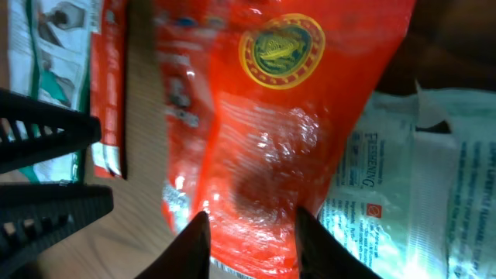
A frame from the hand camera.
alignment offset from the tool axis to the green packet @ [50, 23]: left by 15.8 cm / up by 7.2 cm
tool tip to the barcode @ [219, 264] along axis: 1.5 cm
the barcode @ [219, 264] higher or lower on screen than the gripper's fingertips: lower
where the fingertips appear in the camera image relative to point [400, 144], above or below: below
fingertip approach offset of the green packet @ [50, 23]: 14.8 cm
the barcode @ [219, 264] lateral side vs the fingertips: left
